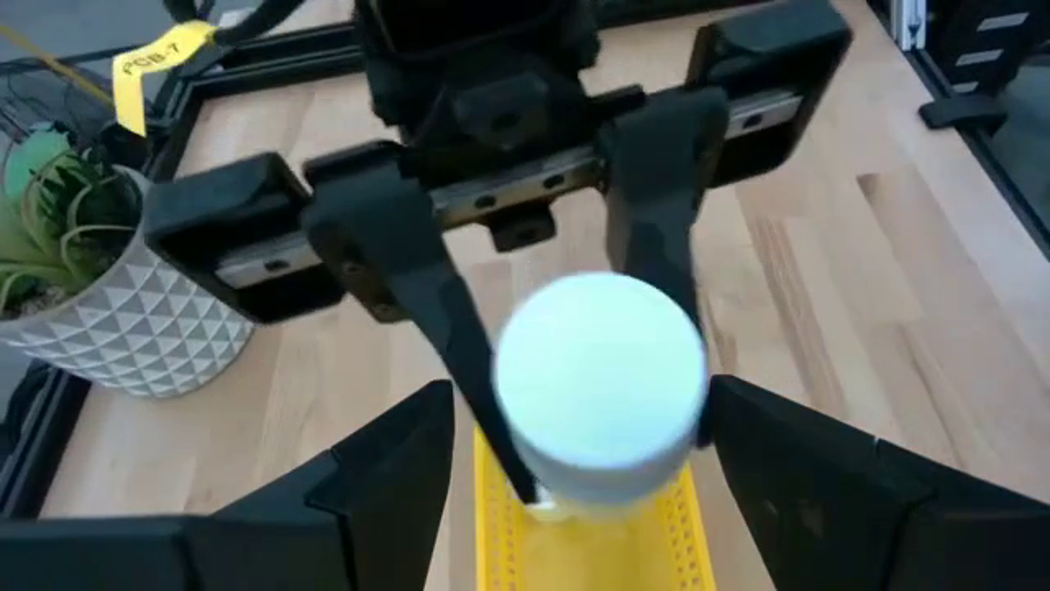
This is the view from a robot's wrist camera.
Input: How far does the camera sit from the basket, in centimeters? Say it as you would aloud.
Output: thirty-one centimetres
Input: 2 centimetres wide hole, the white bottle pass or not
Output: no
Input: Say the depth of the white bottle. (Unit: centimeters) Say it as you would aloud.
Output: nine centimetres
